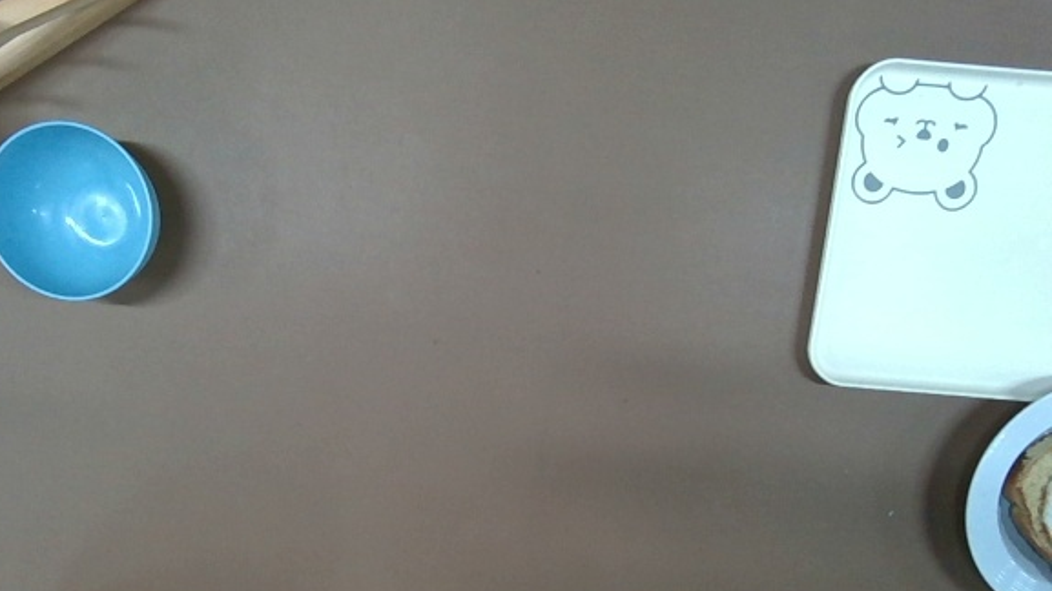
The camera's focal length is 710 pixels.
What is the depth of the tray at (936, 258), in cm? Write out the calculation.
Physical span ≈ 27.0 cm
Edge pixels: (928, 391), (953, 63)
Apparent span = √((953 - 928)² + (391 - 63)²) = 329 px
Depth = focal length × physical span / apparent span = 710 × 27.0 / 329 = 58.3 cm
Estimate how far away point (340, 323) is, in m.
0.607
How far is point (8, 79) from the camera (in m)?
0.569
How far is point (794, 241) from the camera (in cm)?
59.5
